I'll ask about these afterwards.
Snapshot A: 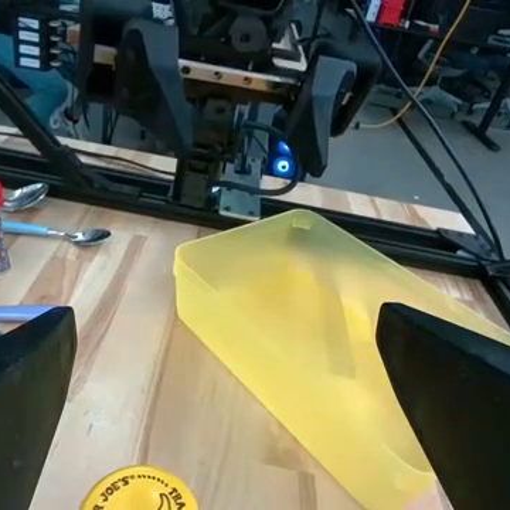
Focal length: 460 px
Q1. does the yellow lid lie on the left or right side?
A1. left

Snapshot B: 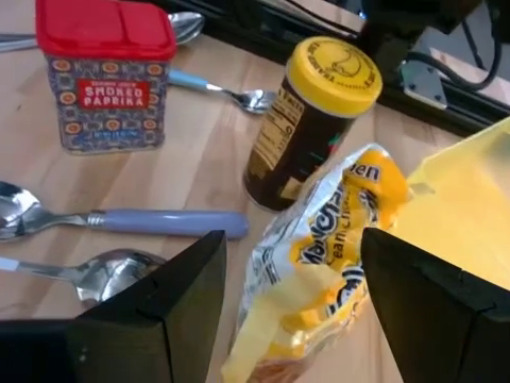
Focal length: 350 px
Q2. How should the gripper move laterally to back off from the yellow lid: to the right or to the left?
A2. left

